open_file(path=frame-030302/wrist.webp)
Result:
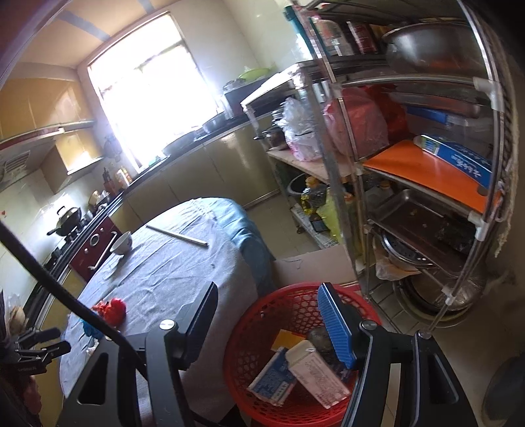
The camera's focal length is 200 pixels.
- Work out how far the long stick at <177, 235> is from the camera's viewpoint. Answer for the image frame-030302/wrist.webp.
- 56.1 cm
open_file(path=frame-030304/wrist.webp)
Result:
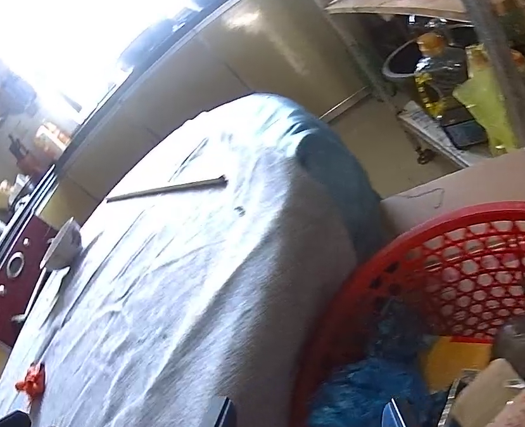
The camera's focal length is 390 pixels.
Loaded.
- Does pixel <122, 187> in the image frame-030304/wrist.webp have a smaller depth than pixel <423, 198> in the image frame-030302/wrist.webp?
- No
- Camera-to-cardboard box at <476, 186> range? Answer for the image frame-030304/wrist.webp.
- 40.7 cm
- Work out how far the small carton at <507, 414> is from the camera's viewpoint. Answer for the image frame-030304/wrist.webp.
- 15.5 cm
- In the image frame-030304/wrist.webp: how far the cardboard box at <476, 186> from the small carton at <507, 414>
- 31.2 cm
